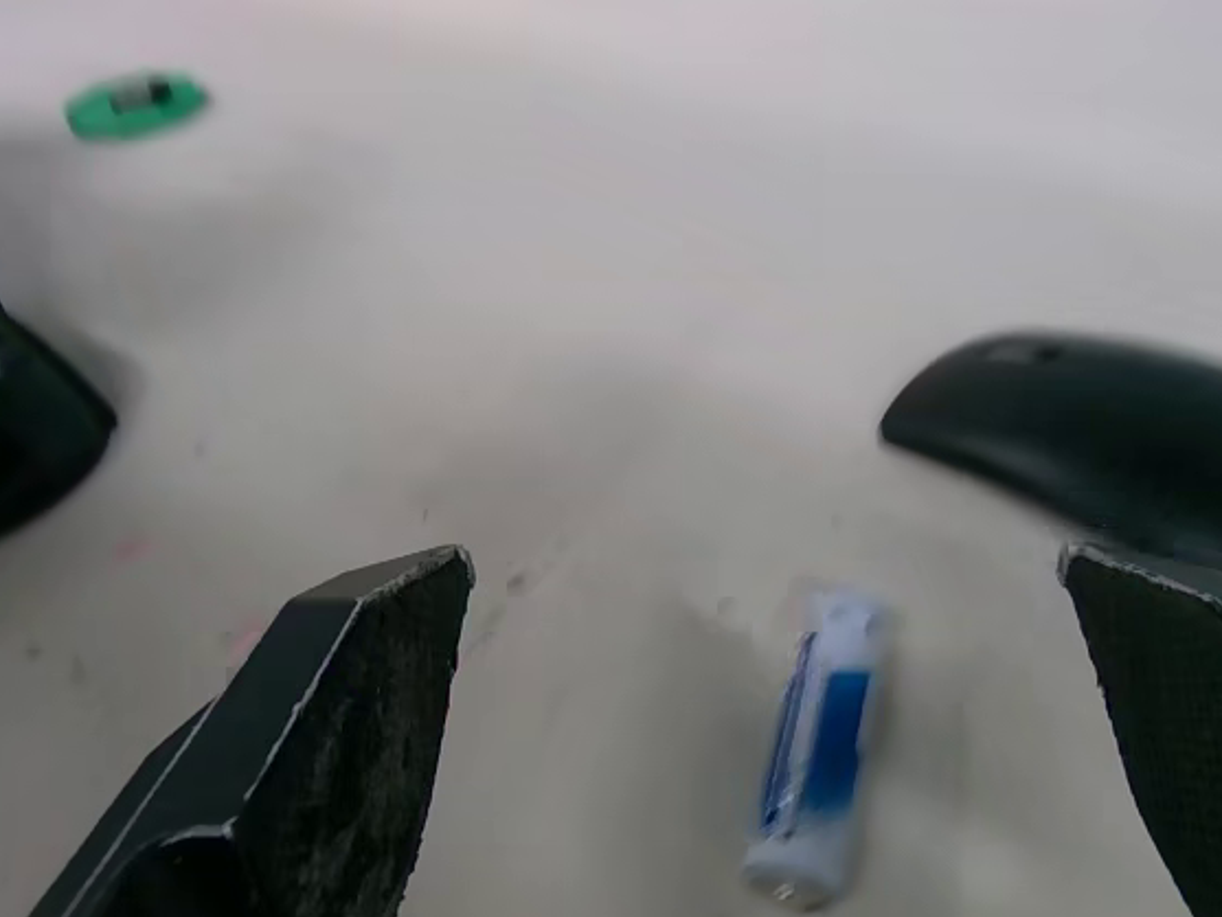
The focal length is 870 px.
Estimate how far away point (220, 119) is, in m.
0.300
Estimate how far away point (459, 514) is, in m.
0.172
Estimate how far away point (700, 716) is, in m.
0.139
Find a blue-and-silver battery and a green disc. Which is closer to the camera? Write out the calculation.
Blue-and-silver battery: pixel (797, 865), depth ≈ 11.9 cm
Green disc: pixel (128, 108), depth ≈ 30.0 cm
Comparison: 11.9 < 30.0
Closer to the camera: blue-and-silver battery
